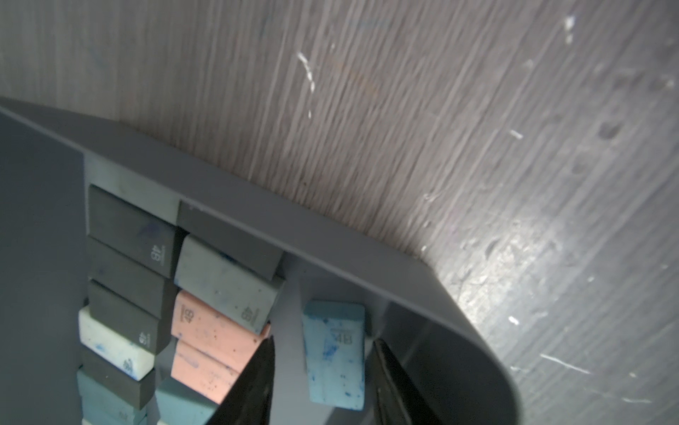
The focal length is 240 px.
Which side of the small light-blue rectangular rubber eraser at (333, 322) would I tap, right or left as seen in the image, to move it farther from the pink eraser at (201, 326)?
left
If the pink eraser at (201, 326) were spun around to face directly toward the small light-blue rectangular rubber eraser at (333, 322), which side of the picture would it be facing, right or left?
right
